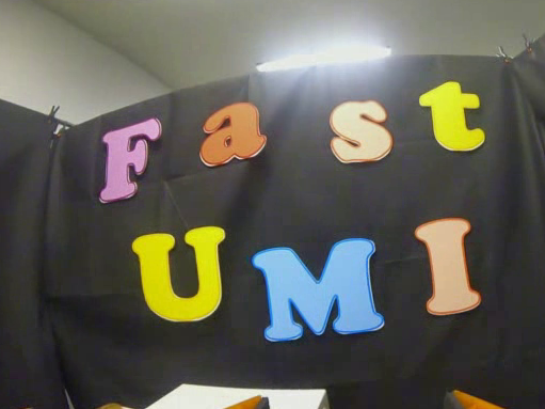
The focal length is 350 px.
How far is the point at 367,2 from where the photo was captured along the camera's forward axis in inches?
84.42

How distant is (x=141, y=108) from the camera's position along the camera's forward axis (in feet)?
4.161

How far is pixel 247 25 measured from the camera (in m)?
2.466

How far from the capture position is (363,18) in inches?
92.30

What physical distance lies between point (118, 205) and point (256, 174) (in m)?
0.525

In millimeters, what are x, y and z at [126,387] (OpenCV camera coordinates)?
(-565, 679, 974)

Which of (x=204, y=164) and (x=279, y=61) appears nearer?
(x=204, y=164)

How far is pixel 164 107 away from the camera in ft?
4.071

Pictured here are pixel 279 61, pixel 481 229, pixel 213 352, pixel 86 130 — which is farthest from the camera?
pixel 279 61

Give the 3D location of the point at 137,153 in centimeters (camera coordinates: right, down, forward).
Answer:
(-50.4, -22.5, 118.4)

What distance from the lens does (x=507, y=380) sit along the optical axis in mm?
637

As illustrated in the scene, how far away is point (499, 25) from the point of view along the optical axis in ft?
6.651

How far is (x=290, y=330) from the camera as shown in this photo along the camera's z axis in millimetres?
884

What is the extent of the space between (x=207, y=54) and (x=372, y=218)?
269.6 centimetres

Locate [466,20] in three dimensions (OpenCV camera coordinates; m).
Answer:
(1.415, -1.820, 2.106)

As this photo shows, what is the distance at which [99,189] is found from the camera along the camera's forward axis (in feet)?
3.872

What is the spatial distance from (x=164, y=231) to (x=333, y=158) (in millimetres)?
586

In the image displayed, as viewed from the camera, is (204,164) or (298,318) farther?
(204,164)

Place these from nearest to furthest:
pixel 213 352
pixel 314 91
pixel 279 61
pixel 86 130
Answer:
pixel 213 352, pixel 314 91, pixel 86 130, pixel 279 61

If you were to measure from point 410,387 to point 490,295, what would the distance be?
36.6 centimetres

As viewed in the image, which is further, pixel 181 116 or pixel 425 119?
pixel 181 116

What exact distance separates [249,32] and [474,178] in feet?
8.082

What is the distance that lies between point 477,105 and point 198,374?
1.310m
